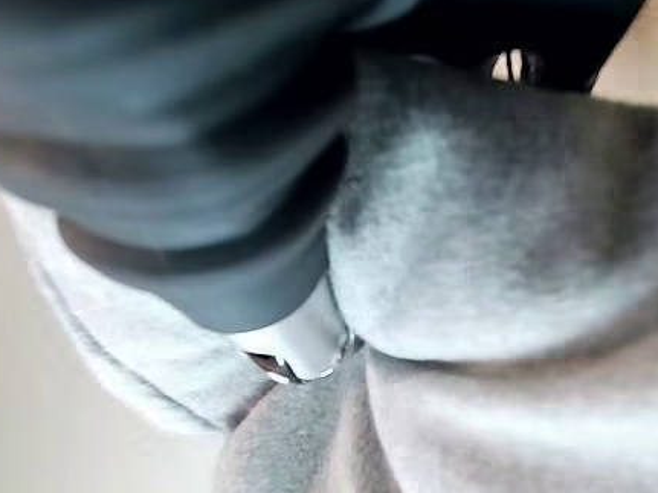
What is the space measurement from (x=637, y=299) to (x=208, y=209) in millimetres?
73

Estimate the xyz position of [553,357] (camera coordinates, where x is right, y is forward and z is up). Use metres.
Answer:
(0.041, 0.085, -0.020)

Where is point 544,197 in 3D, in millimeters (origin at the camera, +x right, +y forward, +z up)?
(35, 78, 8)

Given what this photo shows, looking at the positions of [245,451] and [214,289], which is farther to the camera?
[245,451]

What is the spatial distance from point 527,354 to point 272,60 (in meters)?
0.064

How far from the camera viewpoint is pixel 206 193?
0.200 ft

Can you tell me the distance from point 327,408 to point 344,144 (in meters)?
0.060

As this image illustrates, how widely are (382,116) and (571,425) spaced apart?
62 mm

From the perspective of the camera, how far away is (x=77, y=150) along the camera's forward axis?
6.1 centimetres

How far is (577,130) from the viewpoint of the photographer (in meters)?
0.081

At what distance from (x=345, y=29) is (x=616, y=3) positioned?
1.62 inches

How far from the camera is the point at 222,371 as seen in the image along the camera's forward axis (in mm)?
109

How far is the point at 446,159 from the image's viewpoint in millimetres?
77

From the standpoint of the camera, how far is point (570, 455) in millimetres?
82

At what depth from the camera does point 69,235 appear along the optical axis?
8.0 centimetres

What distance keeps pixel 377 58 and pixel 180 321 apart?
6.3 cm

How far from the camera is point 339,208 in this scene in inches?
3.30

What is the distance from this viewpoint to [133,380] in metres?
0.108

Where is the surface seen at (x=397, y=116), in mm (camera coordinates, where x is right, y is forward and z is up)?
(11, 79, 20)

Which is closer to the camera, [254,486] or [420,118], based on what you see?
[420,118]

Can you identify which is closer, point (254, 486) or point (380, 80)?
point (380, 80)
